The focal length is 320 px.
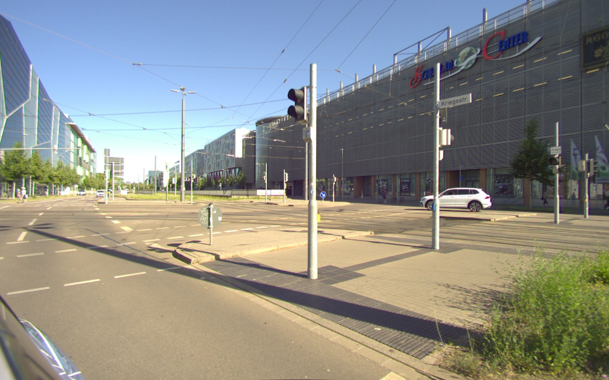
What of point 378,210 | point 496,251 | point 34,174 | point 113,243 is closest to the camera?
point 496,251

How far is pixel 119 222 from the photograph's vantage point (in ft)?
46.9

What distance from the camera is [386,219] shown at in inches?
658

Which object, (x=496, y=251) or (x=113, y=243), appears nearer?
(x=496, y=251)

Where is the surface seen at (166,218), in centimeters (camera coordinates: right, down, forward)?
(-696, 150, 1644)

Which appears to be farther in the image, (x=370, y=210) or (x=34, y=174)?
(x=34, y=174)

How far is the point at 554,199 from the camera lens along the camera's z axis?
34996mm

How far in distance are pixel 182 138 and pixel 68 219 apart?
20.6m

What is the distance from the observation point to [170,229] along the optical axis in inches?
459

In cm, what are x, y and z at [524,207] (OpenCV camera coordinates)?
(2222, 175, 3134)

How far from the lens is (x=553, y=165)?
1099 inches

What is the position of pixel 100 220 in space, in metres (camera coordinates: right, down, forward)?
(-9.58, 1.50, 15.21)

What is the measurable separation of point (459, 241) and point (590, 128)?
34.8m

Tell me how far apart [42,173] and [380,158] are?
5464 cm

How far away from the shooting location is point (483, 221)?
15.4 meters

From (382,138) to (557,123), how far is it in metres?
27.0

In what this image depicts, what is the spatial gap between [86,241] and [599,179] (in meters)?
42.8

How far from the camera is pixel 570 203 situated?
33747 mm

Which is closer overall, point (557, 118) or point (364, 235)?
point (364, 235)

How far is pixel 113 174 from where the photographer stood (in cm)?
3739

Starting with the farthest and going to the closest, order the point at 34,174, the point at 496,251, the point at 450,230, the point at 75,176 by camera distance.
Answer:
the point at 75,176 → the point at 34,174 → the point at 450,230 → the point at 496,251

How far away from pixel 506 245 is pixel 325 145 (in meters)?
67.7

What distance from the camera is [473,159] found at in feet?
140
